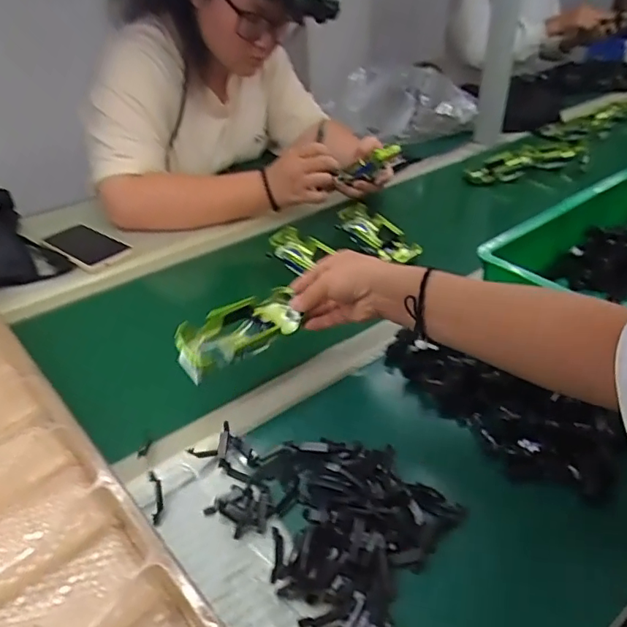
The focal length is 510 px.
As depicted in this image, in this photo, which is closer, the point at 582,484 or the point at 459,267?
the point at 582,484

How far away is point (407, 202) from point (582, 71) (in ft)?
2.90

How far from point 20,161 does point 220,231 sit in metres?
1.16

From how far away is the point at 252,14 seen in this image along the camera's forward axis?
0.80 m

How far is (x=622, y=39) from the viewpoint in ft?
4.87

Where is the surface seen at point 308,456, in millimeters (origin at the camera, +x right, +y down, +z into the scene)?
(-4, 126, 453)

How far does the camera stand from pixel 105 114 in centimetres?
79.4

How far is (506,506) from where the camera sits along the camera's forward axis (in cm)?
40.9

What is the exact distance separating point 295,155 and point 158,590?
0.62m

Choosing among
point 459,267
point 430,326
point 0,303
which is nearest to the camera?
point 430,326

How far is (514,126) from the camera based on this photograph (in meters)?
1.24

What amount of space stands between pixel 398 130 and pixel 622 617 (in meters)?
1.08

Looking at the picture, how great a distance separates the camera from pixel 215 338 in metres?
0.53

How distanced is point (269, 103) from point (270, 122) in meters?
0.07

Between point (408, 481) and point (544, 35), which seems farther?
point (544, 35)

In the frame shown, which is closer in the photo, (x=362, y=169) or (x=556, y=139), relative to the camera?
(x=362, y=169)

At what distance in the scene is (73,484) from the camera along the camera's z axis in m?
0.44

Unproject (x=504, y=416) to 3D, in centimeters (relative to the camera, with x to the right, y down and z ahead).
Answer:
(17.3, 9.3, 46.6)

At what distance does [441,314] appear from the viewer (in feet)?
1.44

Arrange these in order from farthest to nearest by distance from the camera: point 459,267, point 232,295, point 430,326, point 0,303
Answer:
point 459,267
point 232,295
point 0,303
point 430,326

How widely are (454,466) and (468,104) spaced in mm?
990

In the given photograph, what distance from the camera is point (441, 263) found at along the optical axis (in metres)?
1.24

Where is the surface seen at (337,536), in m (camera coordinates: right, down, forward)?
(0.018, 0.168, 0.389)
